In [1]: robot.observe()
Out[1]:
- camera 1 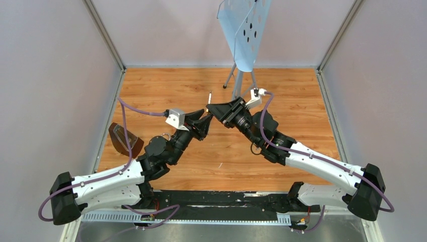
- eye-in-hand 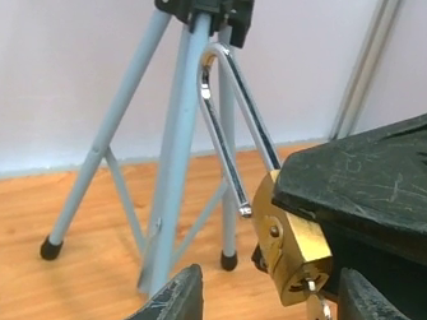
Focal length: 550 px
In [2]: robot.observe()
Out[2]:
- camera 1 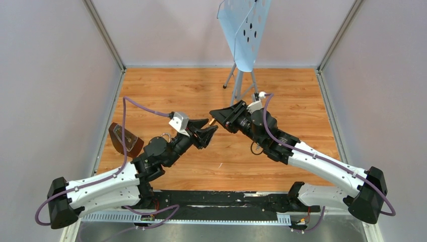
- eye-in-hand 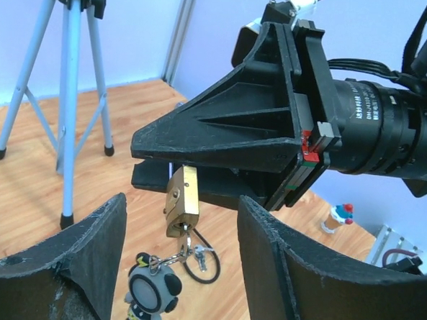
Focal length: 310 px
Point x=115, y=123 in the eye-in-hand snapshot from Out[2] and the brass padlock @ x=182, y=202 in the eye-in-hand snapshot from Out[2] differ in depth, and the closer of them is the brass padlock @ x=182, y=202 in the eye-in-hand snapshot from Out[2].
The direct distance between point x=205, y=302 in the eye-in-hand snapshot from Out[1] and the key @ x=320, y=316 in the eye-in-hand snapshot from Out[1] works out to 46.2 centimetres.
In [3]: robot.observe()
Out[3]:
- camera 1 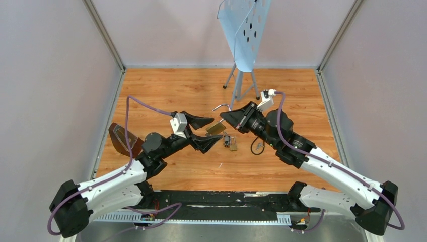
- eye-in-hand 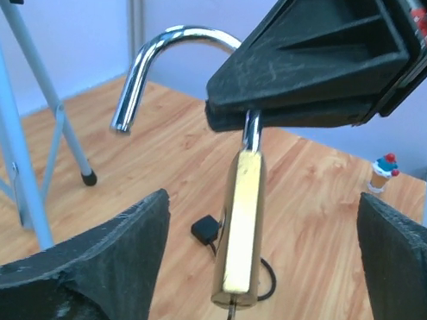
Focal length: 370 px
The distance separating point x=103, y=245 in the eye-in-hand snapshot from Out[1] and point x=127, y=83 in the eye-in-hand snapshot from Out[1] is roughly 23.3 centimetres.
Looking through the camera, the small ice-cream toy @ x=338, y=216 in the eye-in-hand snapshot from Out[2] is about 62.3 centimetres away.
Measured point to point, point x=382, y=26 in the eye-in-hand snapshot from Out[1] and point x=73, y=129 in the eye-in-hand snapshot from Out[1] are 51.4 centimetres apart.
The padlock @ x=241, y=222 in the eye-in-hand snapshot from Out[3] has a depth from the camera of 12.3 centimetres.
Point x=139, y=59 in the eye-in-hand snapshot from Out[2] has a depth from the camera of 86.7 centimetres.
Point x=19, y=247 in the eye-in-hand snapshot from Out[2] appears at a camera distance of 39.9 centimetres.
